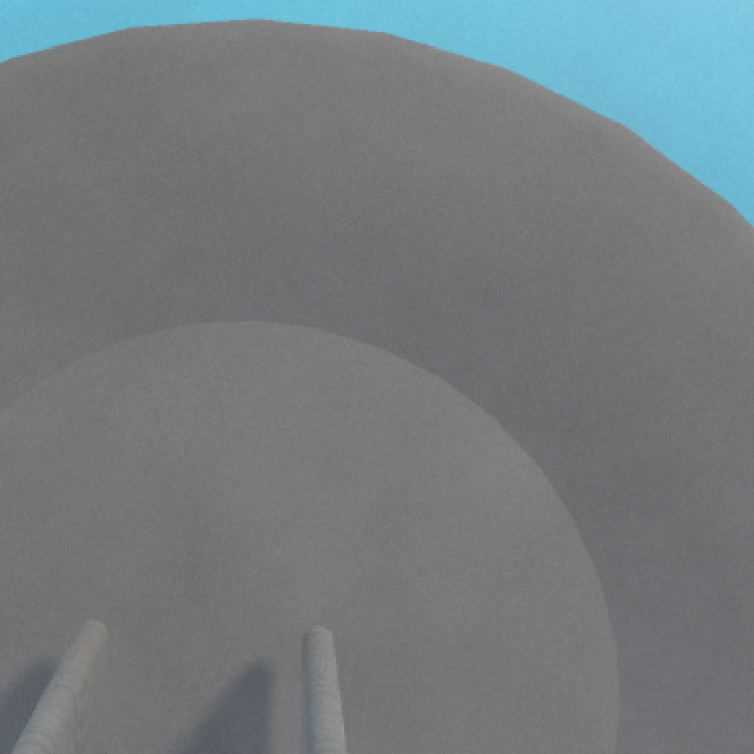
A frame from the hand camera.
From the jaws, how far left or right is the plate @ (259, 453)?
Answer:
Right: 0.7 cm.
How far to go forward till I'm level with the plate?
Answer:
Approximately 1.2 cm.
